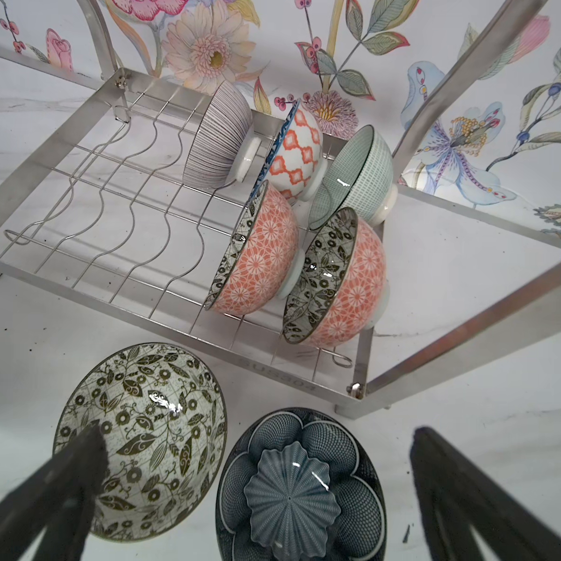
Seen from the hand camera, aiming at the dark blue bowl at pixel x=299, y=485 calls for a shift down.
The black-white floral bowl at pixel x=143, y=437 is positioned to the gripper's left.
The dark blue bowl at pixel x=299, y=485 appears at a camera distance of two hundred forty-nine millimetres.
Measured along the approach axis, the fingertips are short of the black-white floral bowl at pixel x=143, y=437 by one hundred eleven millimetres.
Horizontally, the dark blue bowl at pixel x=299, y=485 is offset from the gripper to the right.
